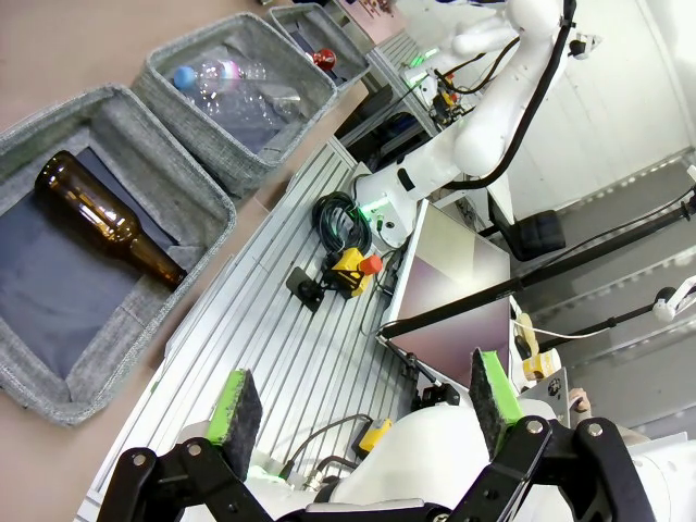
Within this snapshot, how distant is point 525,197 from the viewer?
3316mm

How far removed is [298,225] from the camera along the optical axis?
807 millimetres

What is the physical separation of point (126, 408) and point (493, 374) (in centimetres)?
33.7

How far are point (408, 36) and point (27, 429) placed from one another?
8.766ft

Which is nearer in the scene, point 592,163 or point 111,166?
point 111,166

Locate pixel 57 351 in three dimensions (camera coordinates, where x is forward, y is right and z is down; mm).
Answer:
(279, -261, 76)

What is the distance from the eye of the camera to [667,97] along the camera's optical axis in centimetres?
217.6

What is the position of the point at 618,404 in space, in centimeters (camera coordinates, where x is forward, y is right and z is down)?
(186.3, 161.7, 81.9)

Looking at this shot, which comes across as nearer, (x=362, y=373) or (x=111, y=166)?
(x=111, y=166)

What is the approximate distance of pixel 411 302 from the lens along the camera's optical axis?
903 mm

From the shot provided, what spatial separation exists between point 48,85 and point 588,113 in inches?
133.65

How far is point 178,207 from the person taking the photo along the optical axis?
16.57 inches

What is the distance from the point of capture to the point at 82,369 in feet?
0.96

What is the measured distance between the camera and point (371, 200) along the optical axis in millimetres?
968

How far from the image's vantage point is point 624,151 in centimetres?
267.4

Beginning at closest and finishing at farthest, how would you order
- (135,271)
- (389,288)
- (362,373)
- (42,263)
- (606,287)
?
1. (42,263)
2. (135,271)
3. (362,373)
4. (389,288)
5. (606,287)

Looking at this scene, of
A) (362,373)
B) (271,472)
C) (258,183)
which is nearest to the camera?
(258,183)

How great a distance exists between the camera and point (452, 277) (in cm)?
105.0

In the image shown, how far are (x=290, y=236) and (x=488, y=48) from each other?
1580mm

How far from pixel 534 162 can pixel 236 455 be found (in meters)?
3.52

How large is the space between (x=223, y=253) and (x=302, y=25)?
27.56 inches

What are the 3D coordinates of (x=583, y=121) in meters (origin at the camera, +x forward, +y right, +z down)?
(2.664, 1.924, -1.193)

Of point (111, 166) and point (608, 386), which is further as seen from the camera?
point (608, 386)
